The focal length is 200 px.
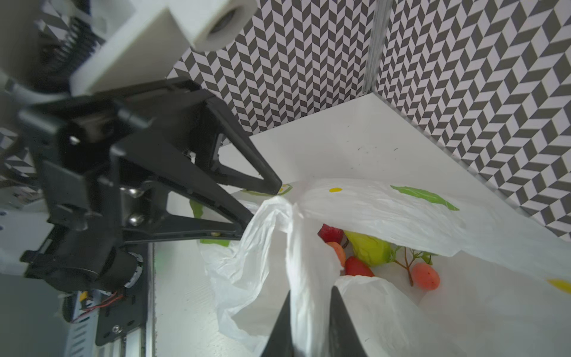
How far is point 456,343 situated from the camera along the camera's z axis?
29.4 centimetres

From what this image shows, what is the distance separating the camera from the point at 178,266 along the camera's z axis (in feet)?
1.236

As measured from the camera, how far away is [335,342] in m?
0.061

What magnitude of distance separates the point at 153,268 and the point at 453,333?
0.518 meters

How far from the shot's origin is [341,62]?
0.640 metres

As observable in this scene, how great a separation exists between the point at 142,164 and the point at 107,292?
40.4 centimetres

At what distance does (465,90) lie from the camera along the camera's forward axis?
431 millimetres

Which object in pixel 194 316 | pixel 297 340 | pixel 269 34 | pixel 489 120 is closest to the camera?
pixel 297 340

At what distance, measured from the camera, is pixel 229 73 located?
0.520 meters

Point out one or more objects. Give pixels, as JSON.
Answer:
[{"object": "plastic bag", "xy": [385, 210]}, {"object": "fake fruits", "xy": [368, 249]}]

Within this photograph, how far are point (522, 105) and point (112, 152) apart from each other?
1.868 feet

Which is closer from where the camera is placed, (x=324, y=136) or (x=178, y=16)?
(x=178, y=16)

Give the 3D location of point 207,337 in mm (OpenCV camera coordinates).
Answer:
(-130, 235, 313)

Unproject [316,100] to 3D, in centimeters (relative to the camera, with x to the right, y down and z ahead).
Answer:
(9.4, -25.1, 69.9)

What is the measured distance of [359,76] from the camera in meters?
0.701

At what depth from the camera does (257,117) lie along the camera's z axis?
0.644m

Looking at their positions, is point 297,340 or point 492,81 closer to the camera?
point 297,340

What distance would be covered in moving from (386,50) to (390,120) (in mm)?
201
